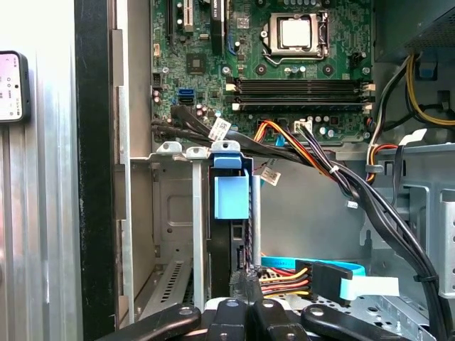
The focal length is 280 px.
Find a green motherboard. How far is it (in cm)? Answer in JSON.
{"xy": [323, 39], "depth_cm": 30.9}
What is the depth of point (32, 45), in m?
0.317
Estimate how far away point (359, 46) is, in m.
0.312
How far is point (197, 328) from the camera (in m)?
0.103
